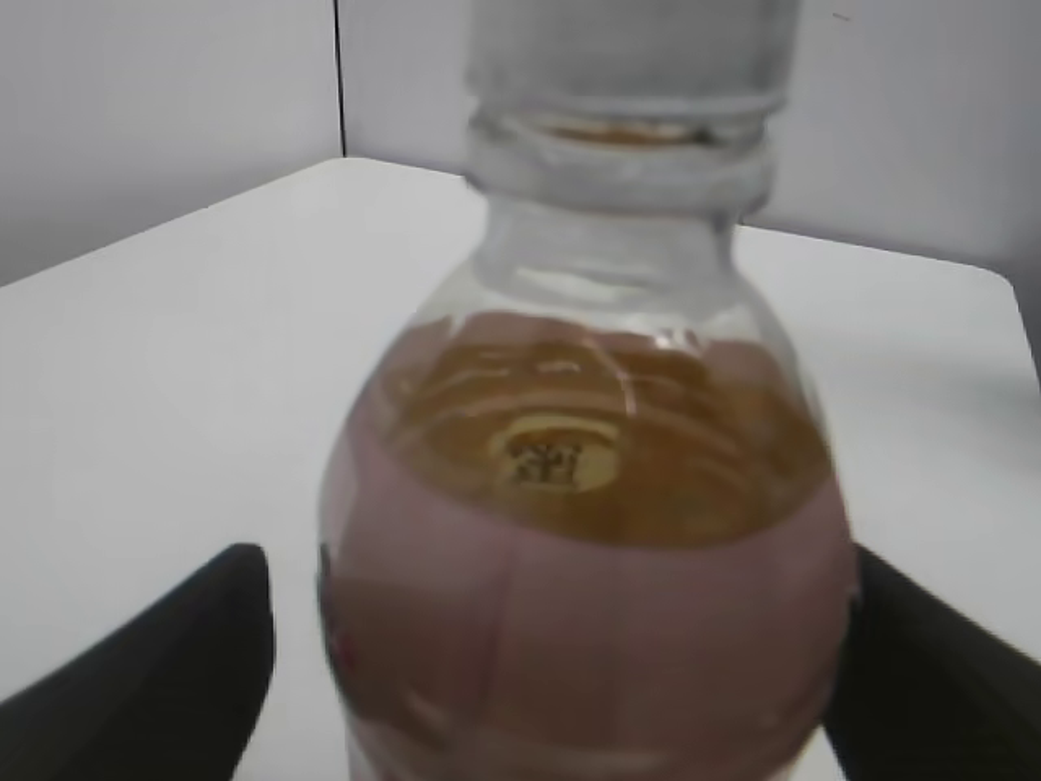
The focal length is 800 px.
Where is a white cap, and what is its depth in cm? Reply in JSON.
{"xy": [644, 61], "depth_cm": 62.9}
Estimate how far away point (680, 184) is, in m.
0.66
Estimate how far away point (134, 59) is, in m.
0.58
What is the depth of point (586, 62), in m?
0.65
